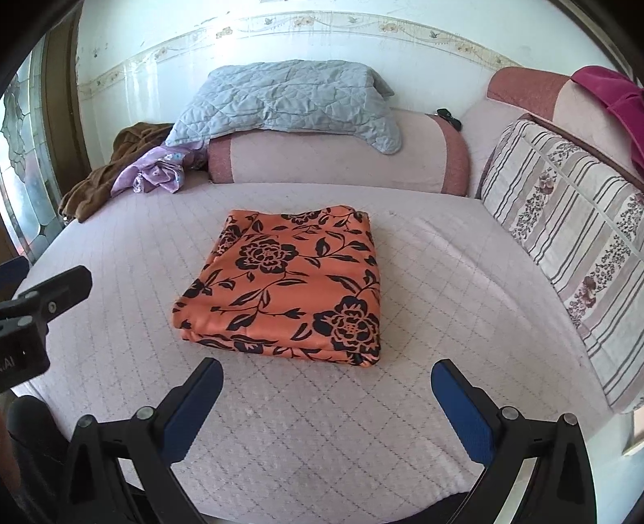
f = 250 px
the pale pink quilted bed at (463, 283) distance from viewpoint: 374 millimetres
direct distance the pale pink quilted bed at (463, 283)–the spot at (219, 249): 388 millimetres
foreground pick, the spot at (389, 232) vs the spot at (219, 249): the spot at (219, 249)
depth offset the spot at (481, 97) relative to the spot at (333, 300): 402 millimetres
